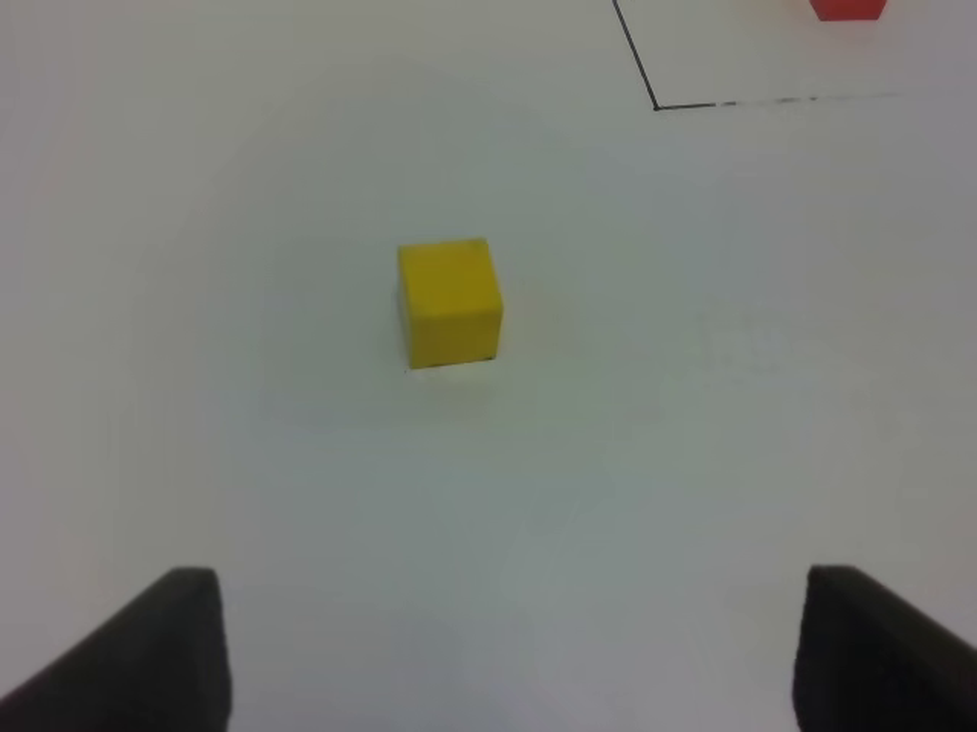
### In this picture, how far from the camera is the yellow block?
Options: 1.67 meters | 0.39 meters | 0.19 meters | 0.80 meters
0.39 meters

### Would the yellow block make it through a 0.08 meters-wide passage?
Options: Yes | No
Yes

